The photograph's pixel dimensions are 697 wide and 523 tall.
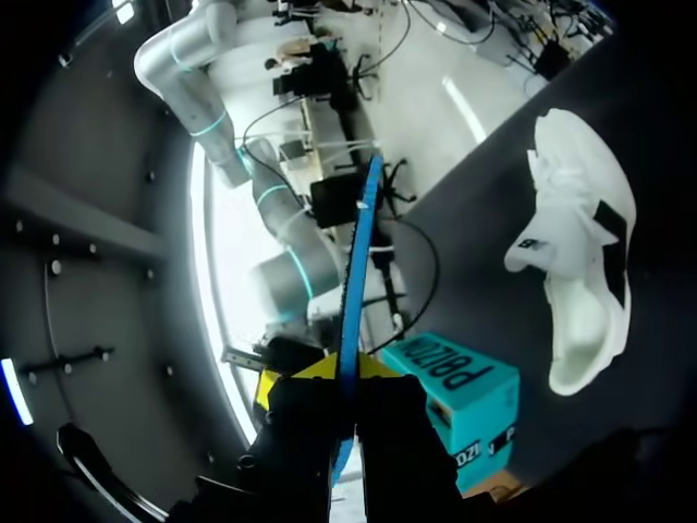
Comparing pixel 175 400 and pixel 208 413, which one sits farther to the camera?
pixel 208 413

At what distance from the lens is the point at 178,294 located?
243.6 cm

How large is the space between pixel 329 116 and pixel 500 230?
3848 millimetres

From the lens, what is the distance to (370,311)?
307.1 cm

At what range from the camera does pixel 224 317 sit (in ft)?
9.219

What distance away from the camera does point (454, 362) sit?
0.427 meters

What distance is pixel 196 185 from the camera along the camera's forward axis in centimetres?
256.3

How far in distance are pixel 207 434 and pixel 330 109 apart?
5.515 meters

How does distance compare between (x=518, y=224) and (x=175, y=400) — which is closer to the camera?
(x=518, y=224)

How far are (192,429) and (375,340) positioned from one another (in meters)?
2.971

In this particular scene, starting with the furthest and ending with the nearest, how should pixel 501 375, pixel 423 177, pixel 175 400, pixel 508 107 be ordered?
pixel 175 400 → pixel 423 177 → pixel 508 107 → pixel 501 375

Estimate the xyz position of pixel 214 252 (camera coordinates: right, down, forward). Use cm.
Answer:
(-193.6, -22.8, 285.4)

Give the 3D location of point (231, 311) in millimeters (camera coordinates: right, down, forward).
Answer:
(-1638, 589, 2831)

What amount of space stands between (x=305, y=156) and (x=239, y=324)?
255.8cm

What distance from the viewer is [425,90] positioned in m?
1.305

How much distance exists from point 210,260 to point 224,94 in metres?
3.312

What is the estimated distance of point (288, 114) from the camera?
3109 mm

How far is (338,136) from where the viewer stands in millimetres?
3202

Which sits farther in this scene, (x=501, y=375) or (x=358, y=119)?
(x=358, y=119)

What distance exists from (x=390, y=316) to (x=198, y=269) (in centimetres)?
260.5

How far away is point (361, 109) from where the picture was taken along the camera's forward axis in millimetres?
2645

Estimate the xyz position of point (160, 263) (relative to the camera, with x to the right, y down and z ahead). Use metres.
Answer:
(-2.601, -0.071, 2.364)

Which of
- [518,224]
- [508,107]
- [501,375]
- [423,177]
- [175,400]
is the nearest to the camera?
[518,224]
